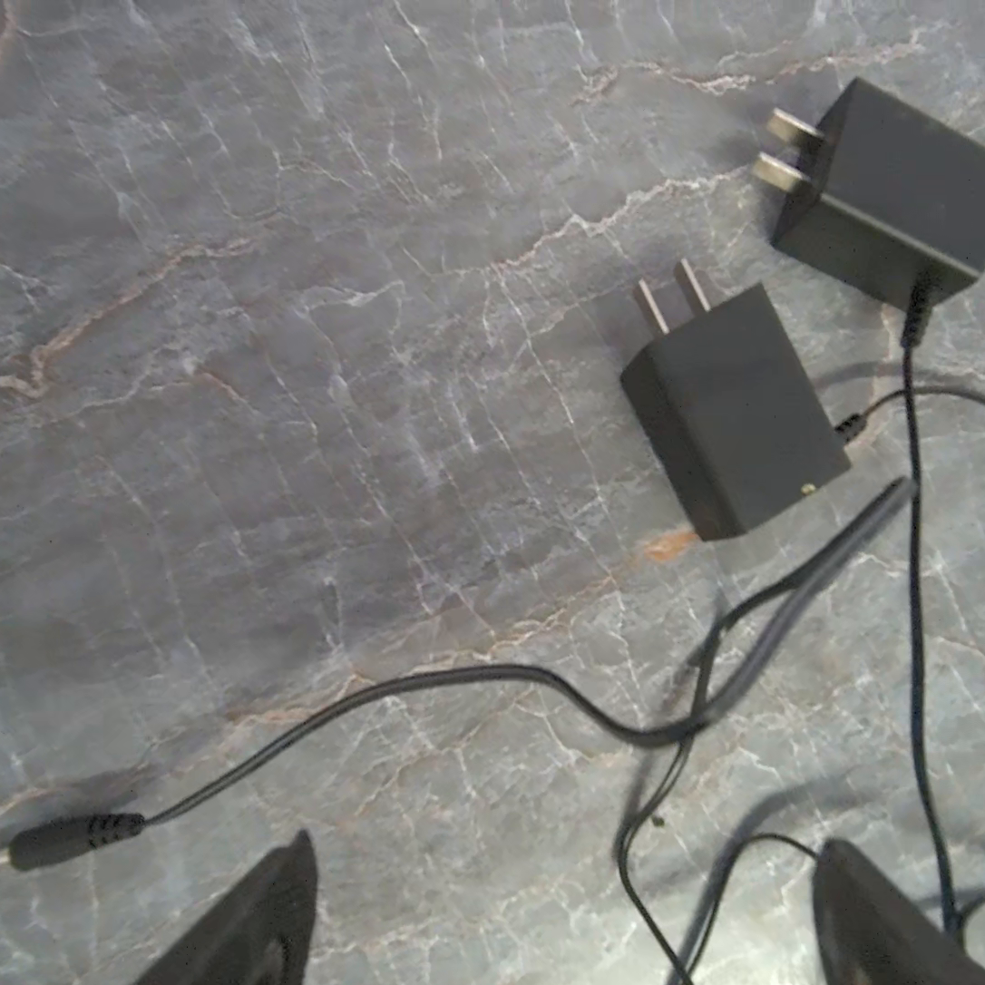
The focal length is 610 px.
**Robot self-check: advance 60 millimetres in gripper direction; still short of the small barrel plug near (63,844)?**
no

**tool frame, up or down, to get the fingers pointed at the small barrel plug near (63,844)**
Move down.

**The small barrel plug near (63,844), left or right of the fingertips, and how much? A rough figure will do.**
11 centimetres left, approximately.

